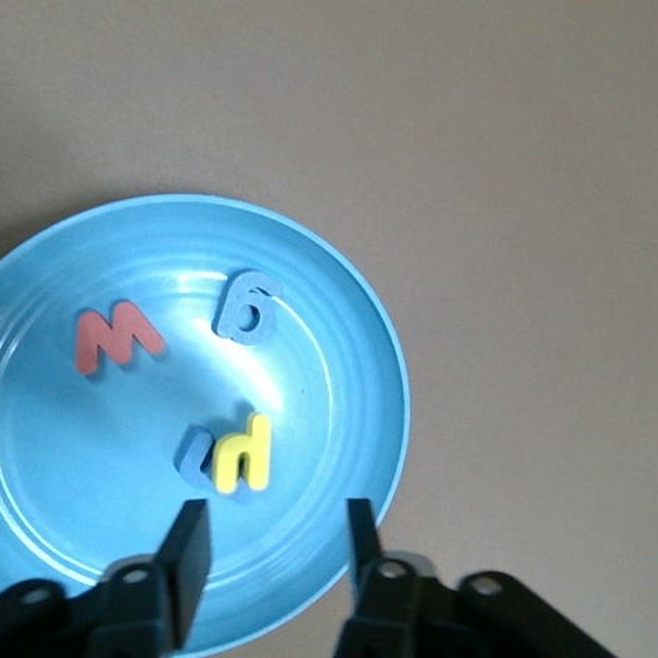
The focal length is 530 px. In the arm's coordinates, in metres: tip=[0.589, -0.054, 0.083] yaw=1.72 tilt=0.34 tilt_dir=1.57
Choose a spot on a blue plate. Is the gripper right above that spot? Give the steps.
Blue plate: at (45, 476)
Spot straight below the gripper: (231, 442)
Error right in the picture: about -0.076 m
Error up in the picture: about -0.006 m
Picture right, in the arm's axes = (cos(yaw), sin(yaw)) = (cos(1.72), sin(1.72)) = (-0.149, 0.989)
Picture up, in the arm's axes = (-sin(yaw), cos(yaw)) = (-0.989, -0.149)
Move = error right * picture right + error up * picture up = -0.076 * (-0.149, 0.989) + (-0.006) * (-0.989, -0.149) = (0.017, -0.074) m
Goal = tip + move = (0.589, -0.054) + (0.017, -0.074) = (0.606, -0.128) m
Length of the move = sqrt(0.017^2 + (-0.074)^2) = 0.076 m
Lined up (within 0.02 m)? 0.076 >= 0.02, so no
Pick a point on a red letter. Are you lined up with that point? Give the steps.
Red letter: at (98, 335)
Spot straight below the gripper: (231, 442)
Error right in the picture: about -0.051 m
Error up in the picture: about 0.051 m
Picture right, in the arm's axes = (cos(yaw), sin(yaw)) = (cos(1.72), sin(1.72)) = (-0.149, 0.989)
Picture up, in the arm's axes = (-sin(yaw), cos(yaw)) = (-0.989, -0.149)
Move = error right * picture right + error up * picture up = -0.051 * (-0.149, 0.989) + 0.051 * (-0.989, -0.149) = (-0.043, -0.058) m
Goal = tip + move = (0.589, -0.054) + (-0.043, -0.058) = (0.546, -0.112) m
Length of the move = sqrt((-0.043)^2 + (-0.058)^2) = 0.072 m
Lined up (within 0.02 m)? 0.072 >= 0.02, so no
